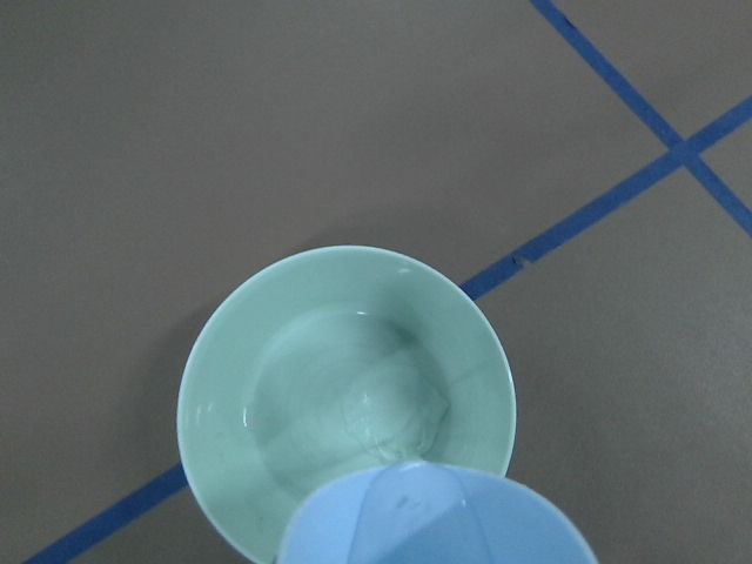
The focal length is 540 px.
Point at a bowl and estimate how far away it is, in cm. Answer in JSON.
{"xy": [348, 361], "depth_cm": 23.5}
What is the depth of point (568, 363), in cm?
24.1
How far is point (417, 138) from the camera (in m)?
0.274
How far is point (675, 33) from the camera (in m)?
0.293
